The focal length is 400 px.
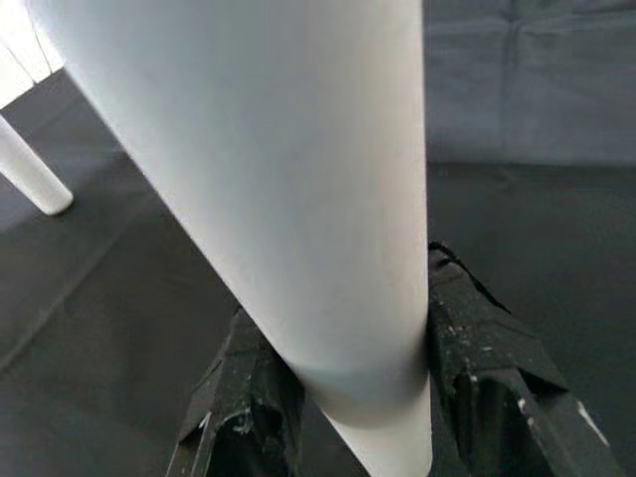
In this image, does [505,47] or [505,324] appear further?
[505,47]

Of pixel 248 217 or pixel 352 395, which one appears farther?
pixel 352 395

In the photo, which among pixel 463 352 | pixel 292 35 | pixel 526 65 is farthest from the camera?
pixel 526 65

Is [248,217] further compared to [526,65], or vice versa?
[526,65]

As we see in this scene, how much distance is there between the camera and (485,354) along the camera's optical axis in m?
0.062

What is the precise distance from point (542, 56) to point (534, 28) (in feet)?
0.134

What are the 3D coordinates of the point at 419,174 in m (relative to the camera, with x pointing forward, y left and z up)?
(0.055, -0.014, 0.008)

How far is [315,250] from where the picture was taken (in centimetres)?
5.1

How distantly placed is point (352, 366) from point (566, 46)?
31.4cm

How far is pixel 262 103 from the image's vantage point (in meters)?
0.042

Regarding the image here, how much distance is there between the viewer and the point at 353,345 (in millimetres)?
62

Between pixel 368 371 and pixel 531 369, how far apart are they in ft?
0.081

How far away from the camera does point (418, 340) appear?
0.071 m

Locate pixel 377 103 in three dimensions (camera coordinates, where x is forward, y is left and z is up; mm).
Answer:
(48, -7, 16)

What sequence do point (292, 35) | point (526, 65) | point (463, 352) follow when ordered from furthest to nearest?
point (526, 65)
point (463, 352)
point (292, 35)

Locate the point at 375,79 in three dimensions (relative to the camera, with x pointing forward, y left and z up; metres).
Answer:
(0.046, -0.006, 0.018)

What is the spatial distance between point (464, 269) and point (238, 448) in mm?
52

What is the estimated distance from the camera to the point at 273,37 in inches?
1.54

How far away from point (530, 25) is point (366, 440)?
13.15 inches

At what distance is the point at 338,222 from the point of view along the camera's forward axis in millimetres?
50

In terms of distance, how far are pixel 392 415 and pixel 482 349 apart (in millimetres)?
29

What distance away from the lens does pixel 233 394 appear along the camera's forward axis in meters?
0.063

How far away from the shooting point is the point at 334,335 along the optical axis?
2.35 inches
